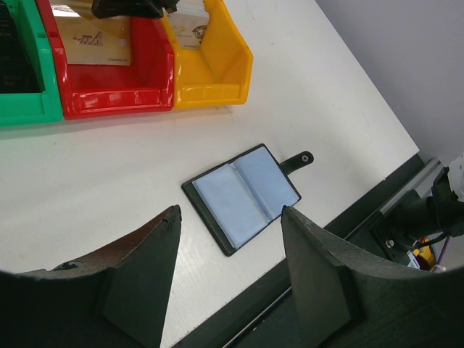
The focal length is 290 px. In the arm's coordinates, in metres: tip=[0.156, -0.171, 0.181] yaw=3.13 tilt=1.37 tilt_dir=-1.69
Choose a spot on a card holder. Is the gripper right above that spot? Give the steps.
Card holder: pixel (237, 197)
Going straight down, the gripper lands at: (153, 263)
Offset right in the picture ≈ 0.094 m
Offset up in the picture ≈ 0.088 m
Picture right, in the arm's axes = (cos(yaw), sin(yaw)) = (cos(3.13), sin(3.13)) = (-1.000, 0.012)
Picture up, in the arm's axes = (-sin(yaw), cos(yaw)) = (-0.012, -1.000)
Move = offset right · picture right + offset up · picture up = 0.094 · (-1.000, 0.012) + 0.088 · (-0.012, -1.000) = (-0.095, -0.087) m
Goal = tip + move = (0.156, -0.171) + (-0.095, -0.087) = (0.061, -0.258) m
Length of the move = √((-0.095)² + (-0.087)²) = 0.129 m
Lined up (within 0.02 m)? 0.129 ≥ 0.02, so no
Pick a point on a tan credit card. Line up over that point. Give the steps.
Tan credit card: pixel (92, 40)
Going straight down, the gripper lands at: (153, 263)
Offset right in the picture ≈ -0.109 m
Offset up in the picture ≈ 0.245 m
Picture right, in the arm's axes = (cos(yaw), sin(yaw)) = (cos(3.13), sin(3.13)) = (-1.000, 0.012)
Picture up, in the arm's axes = (-sin(yaw), cos(yaw)) = (-0.012, -1.000)
Move = offset right · picture right + offset up · picture up = -0.109 · (-1.000, 0.012) + 0.245 · (-0.012, -1.000) = (0.106, -0.246) m
Goal = tip + move = (0.156, -0.171) + (0.106, -0.246) = (0.262, -0.417) m
Length of the move = √(0.106² + (-0.246)²) = 0.268 m
Lined up already (within 0.02 m)? 0.268 ≥ 0.02, so no
